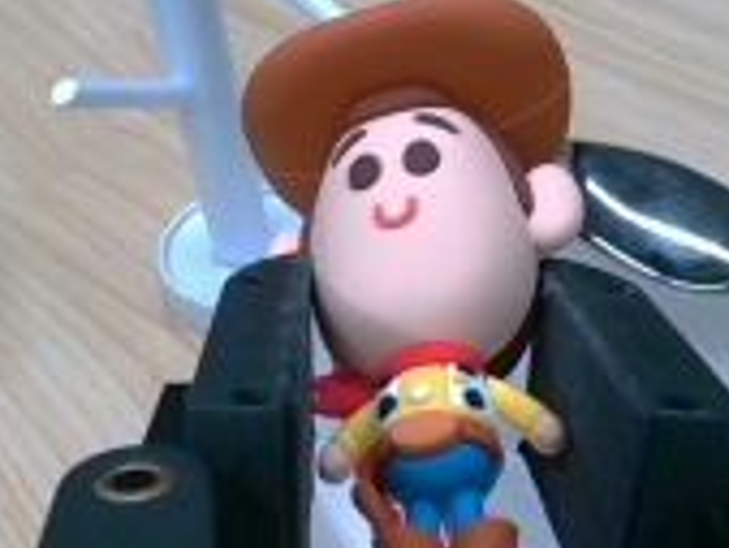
Say the depth of the spot at x=631, y=507. (in inches)
Answer: Maybe 3.0 inches.
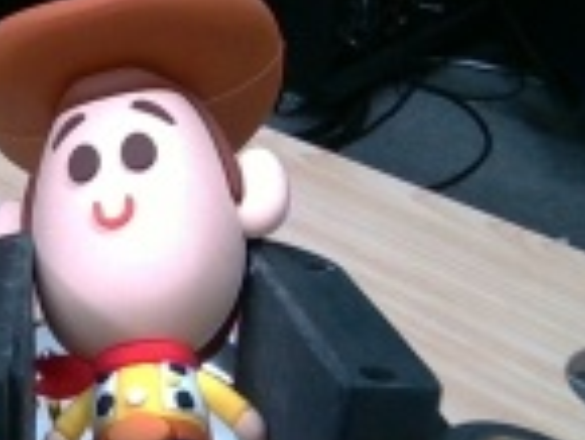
Say the depth of the spot at x=570, y=42. (in inches)
Answer: Maybe 65.6 inches.
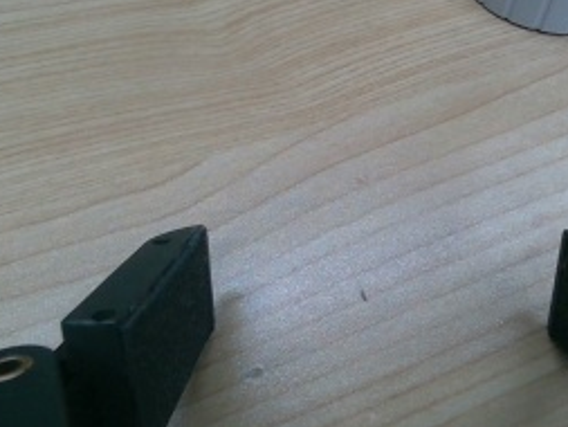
Say the depth of the spot at x=21, y=380. (in inches)
Answer: Maybe 2.2 inches.
